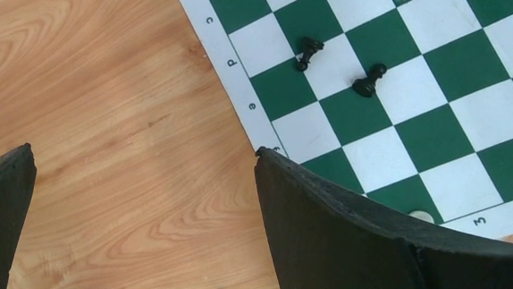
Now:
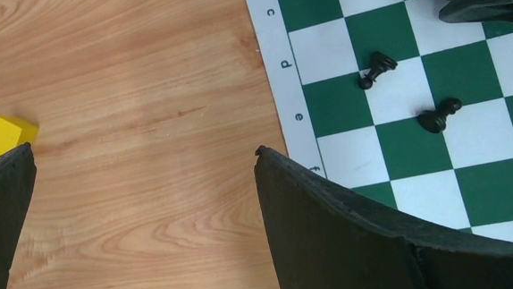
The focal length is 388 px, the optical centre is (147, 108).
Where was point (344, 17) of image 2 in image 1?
[273, 12]
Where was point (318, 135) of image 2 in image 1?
[272, 119]
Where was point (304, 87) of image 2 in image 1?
[251, 79]
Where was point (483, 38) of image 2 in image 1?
[394, 6]
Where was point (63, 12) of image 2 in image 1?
[34, 56]
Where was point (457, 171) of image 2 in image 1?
[396, 126]
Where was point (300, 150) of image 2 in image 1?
[260, 135]
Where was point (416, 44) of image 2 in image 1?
[338, 23]
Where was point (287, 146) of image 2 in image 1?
[247, 134]
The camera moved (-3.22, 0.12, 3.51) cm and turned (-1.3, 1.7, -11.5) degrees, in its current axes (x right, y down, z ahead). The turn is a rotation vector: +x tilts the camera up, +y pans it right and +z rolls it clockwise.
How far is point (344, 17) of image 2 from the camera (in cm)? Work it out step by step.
Match in image 1: (273, 12)
Lens distortion: small
Without the rotation = (273, 12) rotated by (1.3, -1.7, 11.5) degrees = (278, 30)
Shift in x = 278 − 344 = -66 px
Pixels from centre = 278 − 147 = 131 px
Depth = (focal length × move right − pixels from centre × move ahead) / shift = (388 × (-3.22) − 131 × 3.51) / (-66) = (-1249.36 − 459.81) / (-66) = -1709.17 / (-66) = 25.9 cm
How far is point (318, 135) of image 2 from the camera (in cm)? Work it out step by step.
Match in image 1: (272, 119)
Lens distortion: small
Without the rotation = (272, 119) rotated by (1.3, -1.7, 11.5) degrees = (256, 133)
Shift in x = 256 − 318 = -62 px
Pixels from centre = 256 − 147 = 109 px
Depth = (focal length × move right − pixels from centre × move ahead) / shift = (388 × (-3.22) − 109 × 3.51) / (-62) = (-1249.36 − 382.59) / (-62) = -1631.95 / (-62) = 26.3 cm
